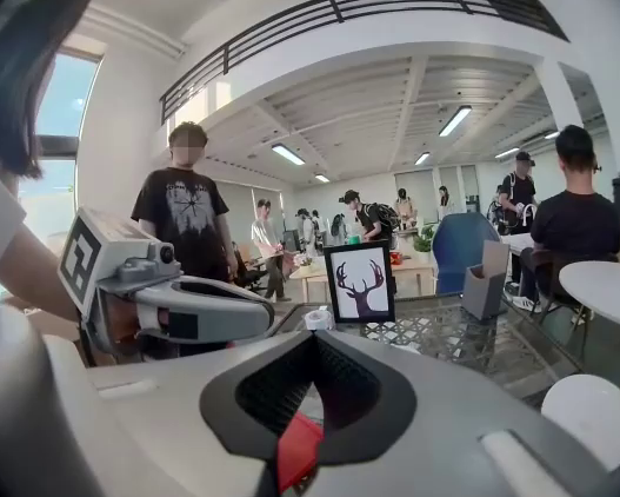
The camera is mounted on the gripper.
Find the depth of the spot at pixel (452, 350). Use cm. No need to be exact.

About 25cm.

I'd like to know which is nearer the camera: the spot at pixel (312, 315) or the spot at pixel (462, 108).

The spot at pixel (312, 315).

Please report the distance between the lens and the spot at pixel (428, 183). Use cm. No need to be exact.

About 438cm.

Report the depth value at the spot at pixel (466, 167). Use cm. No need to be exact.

About 393cm.

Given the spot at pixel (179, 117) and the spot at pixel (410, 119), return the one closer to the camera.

The spot at pixel (179, 117).

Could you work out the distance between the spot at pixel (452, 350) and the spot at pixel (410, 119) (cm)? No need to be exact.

About 378cm.

